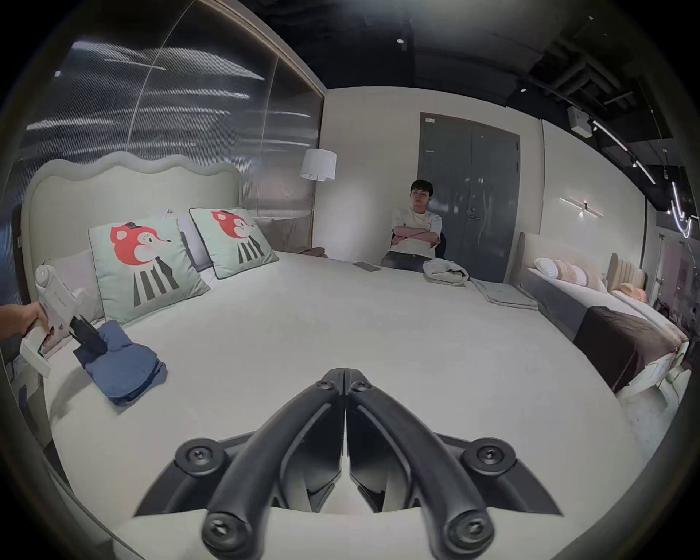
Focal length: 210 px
**For this image, is the camera closer to the spot at pixel (487, 333) or not, when compared with the spot at pixel (426, 112)? Answer in JSON.**
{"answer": true}

**Depth check: which is nearer the camera, the spot at pixel (436, 329) or the spot at pixel (255, 207)? Answer in JSON.**
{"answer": "spot at pixel (436, 329)"}

**More than 0.7 ft between the camera and the spot at pixel (337, 352)? Answer in JSON.**
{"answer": true}

**Find the distance between the spot at pixel (504, 222) and the camera. Answer in feet. Answer in JSON.**
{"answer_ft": 7.1}

**What is the distance between the camera and the spot at pixel (368, 175)? Answer in feet. Answer in JSON.**
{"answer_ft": 8.0}

**Now find how far the spot at pixel (255, 207) is from the spot at pixel (504, 222). Answer in feet. Answer in JSON.**
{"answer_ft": 9.6}

